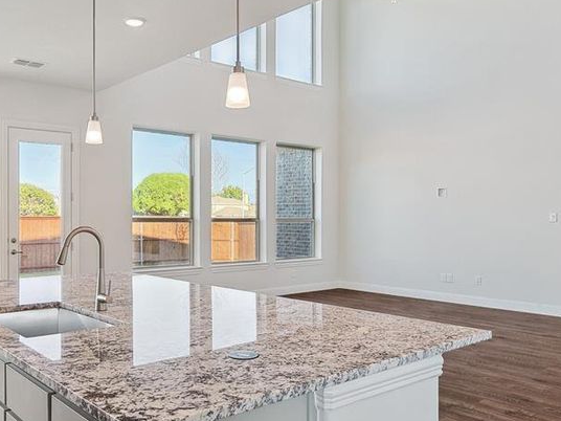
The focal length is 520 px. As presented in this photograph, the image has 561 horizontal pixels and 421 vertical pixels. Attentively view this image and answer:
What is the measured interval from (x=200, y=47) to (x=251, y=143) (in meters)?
3.40

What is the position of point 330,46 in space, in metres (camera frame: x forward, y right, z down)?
(8.93, 0.79, -2.71)

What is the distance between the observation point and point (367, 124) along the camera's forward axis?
869 centimetres

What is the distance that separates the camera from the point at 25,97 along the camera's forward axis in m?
5.41

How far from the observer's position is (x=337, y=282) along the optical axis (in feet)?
29.3

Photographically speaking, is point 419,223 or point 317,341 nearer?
point 317,341

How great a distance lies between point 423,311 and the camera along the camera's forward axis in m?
6.85

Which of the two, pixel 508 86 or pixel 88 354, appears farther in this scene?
pixel 508 86

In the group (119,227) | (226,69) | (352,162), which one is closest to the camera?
(119,227)

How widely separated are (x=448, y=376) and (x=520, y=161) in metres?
3.87

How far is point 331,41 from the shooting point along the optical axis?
8.95 metres

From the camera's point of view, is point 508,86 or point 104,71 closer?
point 104,71

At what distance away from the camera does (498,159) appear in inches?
287

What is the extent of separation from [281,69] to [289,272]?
313cm

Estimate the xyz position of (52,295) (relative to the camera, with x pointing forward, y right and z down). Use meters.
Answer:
(2.45, -1.12, 0.42)

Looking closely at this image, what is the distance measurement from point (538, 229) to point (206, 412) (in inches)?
265

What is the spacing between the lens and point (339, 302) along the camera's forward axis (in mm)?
7430

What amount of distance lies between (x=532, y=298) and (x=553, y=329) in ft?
3.37

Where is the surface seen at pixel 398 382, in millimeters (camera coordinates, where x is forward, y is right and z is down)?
(1599, 339, 507)

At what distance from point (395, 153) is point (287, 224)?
1.96m

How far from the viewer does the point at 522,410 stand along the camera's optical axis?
11.5 feet

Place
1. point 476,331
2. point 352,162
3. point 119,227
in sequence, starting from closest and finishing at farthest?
point 476,331 → point 119,227 → point 352,162

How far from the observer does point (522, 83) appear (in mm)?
7097
